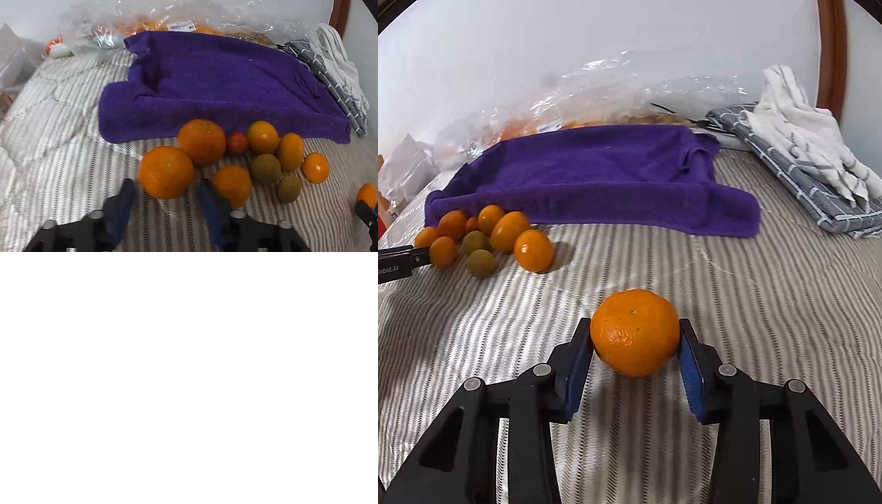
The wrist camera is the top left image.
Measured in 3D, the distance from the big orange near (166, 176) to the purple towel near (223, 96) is 13.5 centimeters.
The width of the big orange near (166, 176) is 3.8 centimeters.
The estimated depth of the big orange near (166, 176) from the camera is 10.7 centimeters.
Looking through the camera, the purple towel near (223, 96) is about 19.2 centimeters away.
